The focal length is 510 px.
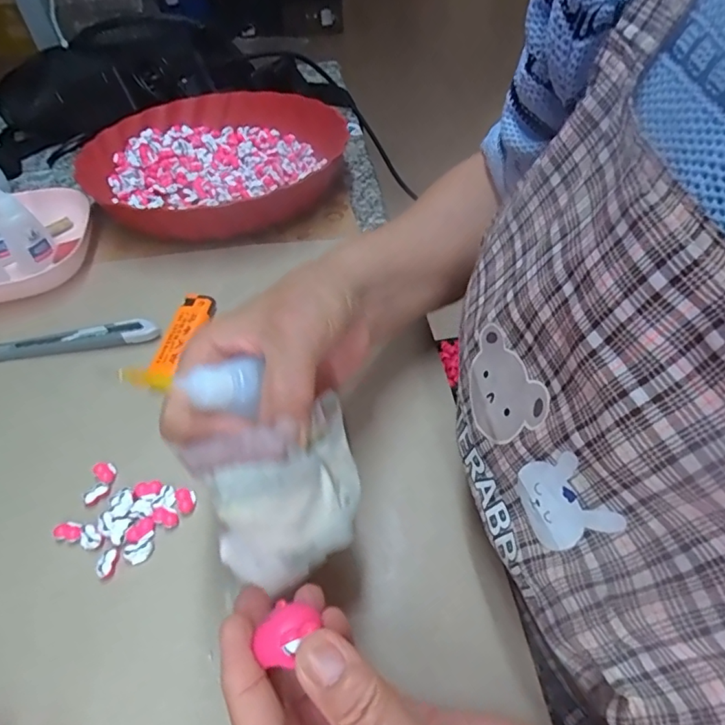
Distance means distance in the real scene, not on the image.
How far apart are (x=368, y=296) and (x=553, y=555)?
0.485 ft

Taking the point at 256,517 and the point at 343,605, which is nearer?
the point at 256,517

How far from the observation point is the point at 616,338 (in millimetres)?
157

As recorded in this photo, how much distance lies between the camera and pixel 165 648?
24.3cm

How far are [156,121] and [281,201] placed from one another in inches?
9.62

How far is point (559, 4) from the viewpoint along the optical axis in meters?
0.22

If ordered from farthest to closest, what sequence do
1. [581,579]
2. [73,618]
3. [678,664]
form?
[73,618], [581,579], [678,664]

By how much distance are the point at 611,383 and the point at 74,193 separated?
0.48 metres

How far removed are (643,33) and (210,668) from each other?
31.6cm

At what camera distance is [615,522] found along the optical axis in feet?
0.55

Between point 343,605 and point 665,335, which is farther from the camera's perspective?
point 343,605

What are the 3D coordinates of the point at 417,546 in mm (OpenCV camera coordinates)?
(30, 99, 273)

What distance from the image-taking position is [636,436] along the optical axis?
152mm

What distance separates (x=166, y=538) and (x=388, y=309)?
0.17 metres

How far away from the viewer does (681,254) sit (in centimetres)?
13.9

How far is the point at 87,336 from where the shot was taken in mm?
367

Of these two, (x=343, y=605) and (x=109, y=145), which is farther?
(x=109, y=145)

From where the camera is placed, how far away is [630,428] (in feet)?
0.50

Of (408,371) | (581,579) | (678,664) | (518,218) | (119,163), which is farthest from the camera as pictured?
(119,163)

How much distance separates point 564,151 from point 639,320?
9.7 centimetres

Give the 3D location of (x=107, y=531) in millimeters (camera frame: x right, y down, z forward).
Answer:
(-138, 91, 275)

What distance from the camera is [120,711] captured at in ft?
0.75

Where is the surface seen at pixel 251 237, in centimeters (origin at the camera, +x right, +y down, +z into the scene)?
(-9.7, -10.9, 44.3)
